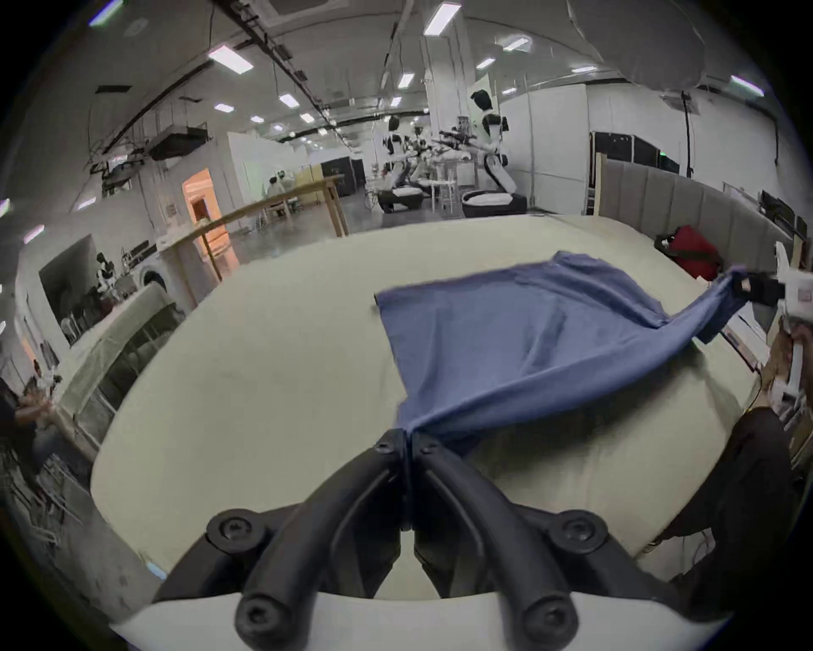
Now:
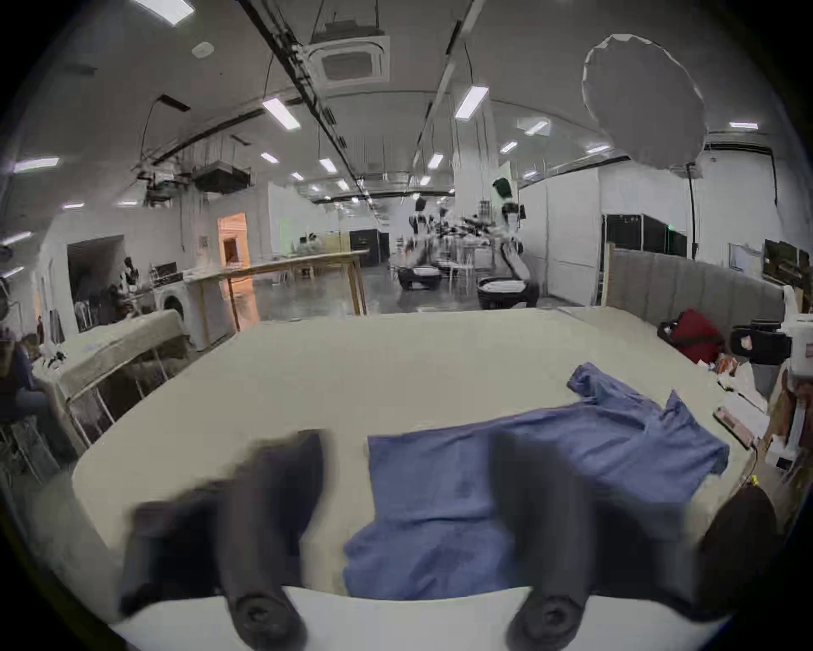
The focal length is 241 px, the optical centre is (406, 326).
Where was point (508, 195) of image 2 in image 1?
[489, 107]
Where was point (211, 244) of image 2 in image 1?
[179, 210]
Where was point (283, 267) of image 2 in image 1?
[257, 209]
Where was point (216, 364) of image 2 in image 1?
[204, 315]
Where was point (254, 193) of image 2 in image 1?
[214, 146]
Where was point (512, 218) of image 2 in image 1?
[494, 130]
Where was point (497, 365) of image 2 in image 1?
[497, 265]
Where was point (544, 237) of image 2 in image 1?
[529, 151]
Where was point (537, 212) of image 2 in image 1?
[520, 127]
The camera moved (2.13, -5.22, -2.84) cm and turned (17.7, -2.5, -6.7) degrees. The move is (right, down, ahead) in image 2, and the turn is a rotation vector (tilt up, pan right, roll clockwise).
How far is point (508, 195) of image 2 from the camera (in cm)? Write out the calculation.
In image 1: (489, 107)
Lens distortion: too large to triangulate
Estimated depth: about 228.7 cm
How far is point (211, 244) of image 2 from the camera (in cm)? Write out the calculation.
In image 1: (179, 210)
Lens distortion: too large to triangulate
Estimated depth: about 552.3 cm
